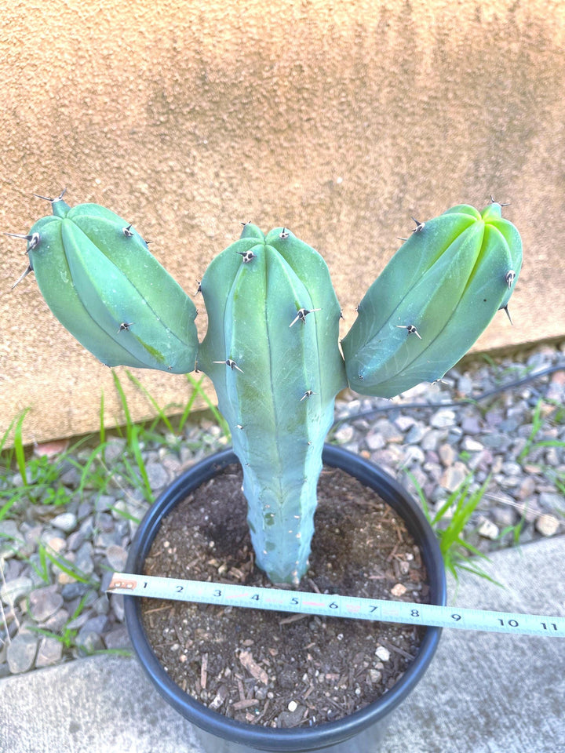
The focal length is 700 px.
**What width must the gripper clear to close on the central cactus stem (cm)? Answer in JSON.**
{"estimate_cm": 7.4}

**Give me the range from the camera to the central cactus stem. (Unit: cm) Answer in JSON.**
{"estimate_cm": 38.9}

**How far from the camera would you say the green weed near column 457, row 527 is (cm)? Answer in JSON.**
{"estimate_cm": 60.0}

